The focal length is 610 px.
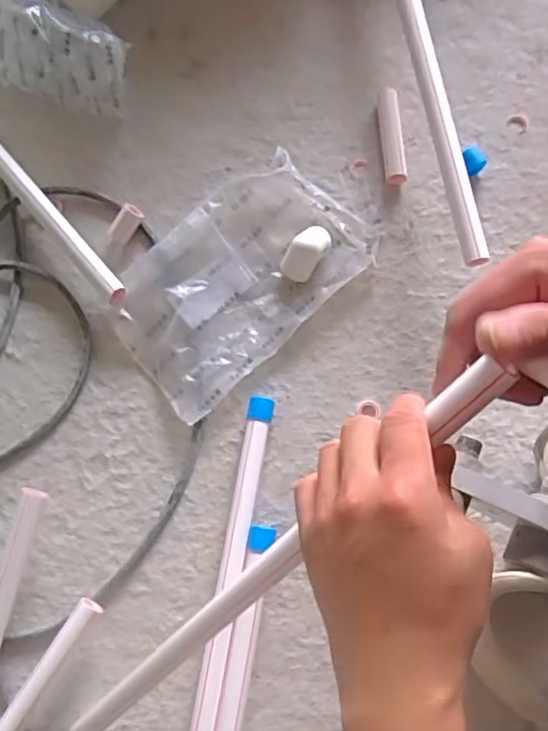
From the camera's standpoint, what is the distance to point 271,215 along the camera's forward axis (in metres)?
0.601

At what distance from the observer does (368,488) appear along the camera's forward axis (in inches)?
11.21

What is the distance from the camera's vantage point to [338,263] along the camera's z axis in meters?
0.583

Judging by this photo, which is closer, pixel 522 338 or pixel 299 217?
pixel 522 338

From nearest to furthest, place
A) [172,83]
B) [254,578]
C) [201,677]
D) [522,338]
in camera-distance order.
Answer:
1. [522,338]
2. [254,578]
3. [201,677]
4. [172,83]

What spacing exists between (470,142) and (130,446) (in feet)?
1.471

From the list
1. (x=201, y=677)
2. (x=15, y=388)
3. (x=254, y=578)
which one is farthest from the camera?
(x=15, y=388)

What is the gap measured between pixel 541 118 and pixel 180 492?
519mm

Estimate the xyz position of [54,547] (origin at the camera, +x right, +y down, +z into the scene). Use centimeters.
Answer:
(-19.5, 16.3, 54.6)

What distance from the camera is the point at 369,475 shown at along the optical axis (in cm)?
29.1

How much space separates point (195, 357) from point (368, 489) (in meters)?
0.310

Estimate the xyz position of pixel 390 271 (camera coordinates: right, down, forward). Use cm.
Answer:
(11.3, -9.0, 58.8)

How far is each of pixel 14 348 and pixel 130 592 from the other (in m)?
0.251

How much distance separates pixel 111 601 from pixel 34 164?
1.377 ft

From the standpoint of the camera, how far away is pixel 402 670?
0.846 ft

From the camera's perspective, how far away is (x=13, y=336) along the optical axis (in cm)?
58.9

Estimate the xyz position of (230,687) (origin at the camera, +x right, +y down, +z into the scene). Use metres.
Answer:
(-0.037, 0.278, 0.514)

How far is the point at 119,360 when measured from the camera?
22.86 inches

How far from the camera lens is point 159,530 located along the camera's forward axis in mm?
540

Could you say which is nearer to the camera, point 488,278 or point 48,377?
point 488,278

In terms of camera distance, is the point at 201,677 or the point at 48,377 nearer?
the point at 201,677

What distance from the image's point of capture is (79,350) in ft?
1.905

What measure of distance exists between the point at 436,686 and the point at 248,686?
30.3 cm
